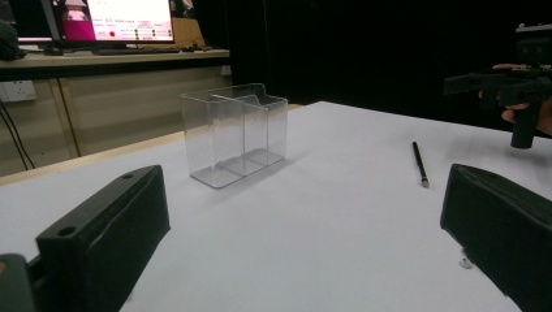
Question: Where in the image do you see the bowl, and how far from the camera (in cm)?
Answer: no bowl visible

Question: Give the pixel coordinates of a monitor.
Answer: (124, 20)

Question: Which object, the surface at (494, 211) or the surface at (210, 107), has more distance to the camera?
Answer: the surface at (210, 107)

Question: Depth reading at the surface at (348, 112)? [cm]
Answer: ~65.2 cm

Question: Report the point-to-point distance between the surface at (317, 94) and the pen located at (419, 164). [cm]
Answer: ~125.3 cm

